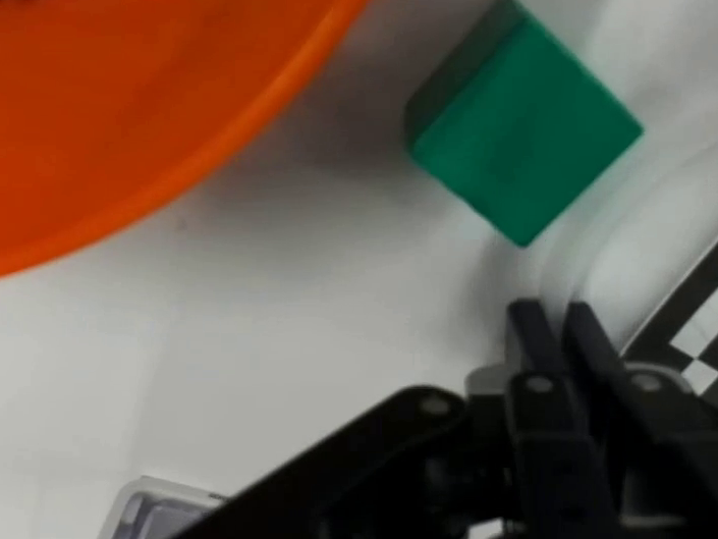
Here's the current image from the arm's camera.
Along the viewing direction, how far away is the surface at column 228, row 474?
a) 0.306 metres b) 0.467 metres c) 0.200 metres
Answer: c) 0.200 metres
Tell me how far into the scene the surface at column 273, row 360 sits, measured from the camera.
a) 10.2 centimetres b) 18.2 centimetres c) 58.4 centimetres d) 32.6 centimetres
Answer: b) 18.2 centimetres
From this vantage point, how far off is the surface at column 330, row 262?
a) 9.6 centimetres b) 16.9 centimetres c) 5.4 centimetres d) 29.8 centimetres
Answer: b) 16.9 centimetres
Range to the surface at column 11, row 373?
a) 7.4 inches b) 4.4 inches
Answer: a) 7.4 inches
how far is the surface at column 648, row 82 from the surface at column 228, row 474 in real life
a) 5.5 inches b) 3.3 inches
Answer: a) 5.5 inches
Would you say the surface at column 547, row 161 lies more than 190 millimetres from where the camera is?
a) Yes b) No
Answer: b) No
